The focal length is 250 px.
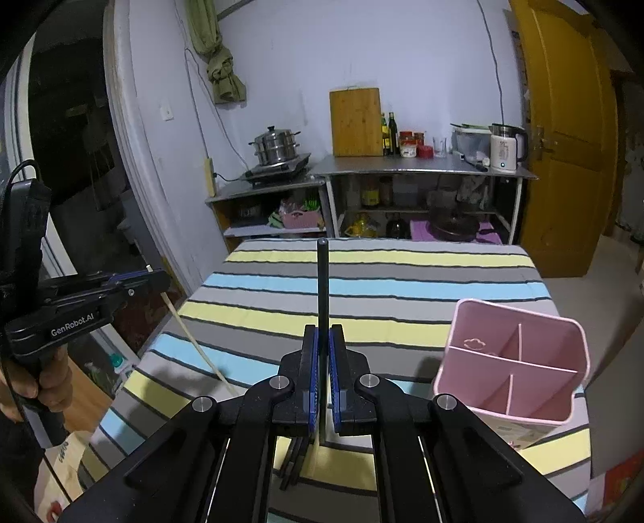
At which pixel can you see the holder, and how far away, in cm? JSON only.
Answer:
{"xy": [512, 363], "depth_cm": 15.3}

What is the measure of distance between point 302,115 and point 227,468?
1708 millimetres

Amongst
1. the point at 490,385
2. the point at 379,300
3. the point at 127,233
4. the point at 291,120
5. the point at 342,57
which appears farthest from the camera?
the point at 127,233

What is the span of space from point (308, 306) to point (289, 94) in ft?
4.90

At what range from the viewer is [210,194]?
53.73 inches

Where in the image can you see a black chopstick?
(323, 282)

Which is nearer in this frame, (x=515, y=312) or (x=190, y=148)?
(x=515, y=312)

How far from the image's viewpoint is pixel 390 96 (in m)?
1.22

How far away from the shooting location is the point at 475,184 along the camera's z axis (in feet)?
4.06

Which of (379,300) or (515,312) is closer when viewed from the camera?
(515,312)

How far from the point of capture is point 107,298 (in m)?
0.11

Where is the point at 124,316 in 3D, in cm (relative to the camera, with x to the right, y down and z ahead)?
(-163.4, 44.1, 153.7)

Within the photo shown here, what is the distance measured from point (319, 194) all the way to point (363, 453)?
114.8cm

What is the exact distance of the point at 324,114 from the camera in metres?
1.39

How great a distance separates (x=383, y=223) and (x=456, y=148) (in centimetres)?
71.9

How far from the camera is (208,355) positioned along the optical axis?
369 millimetres

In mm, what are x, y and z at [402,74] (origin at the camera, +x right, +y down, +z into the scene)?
(482, -1124, 1120)

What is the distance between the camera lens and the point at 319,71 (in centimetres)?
122.1

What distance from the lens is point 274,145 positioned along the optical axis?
126.2 cm
